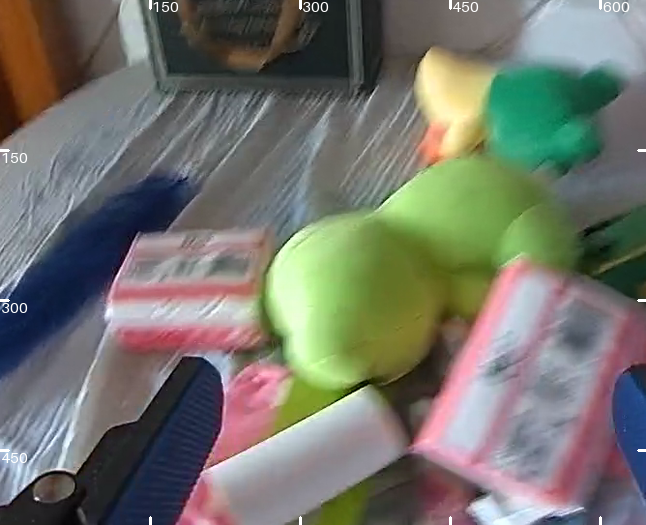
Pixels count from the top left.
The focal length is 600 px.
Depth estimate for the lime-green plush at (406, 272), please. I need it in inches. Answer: 13.6 in.
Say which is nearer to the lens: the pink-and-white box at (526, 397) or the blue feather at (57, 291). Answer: The pink-and-white box.
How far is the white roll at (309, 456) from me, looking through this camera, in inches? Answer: 11.7 in.
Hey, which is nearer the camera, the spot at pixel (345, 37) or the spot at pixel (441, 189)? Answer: The spot at pixel (441, 189).
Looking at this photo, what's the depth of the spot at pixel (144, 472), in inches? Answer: 3.4 in.
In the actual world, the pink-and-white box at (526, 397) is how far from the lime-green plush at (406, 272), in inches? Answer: 4.2 in.
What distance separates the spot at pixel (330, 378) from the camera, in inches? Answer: 13.4 in.
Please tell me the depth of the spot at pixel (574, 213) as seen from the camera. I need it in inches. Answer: 19.6 in.
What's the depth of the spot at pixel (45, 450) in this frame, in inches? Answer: 15.0 in.
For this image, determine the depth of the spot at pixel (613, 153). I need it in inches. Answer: 21.7 in.
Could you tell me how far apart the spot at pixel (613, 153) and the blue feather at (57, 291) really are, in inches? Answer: 21.6 in.
